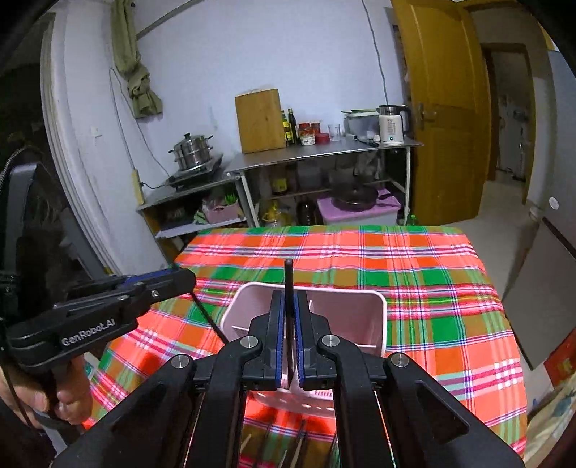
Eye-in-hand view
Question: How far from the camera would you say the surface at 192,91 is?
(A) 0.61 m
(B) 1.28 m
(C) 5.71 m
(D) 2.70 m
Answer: B

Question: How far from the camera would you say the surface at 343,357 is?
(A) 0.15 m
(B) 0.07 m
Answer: B

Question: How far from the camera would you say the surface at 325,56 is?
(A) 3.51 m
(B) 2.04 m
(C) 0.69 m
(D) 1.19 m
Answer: D

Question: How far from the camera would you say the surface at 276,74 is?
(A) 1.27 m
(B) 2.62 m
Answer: A

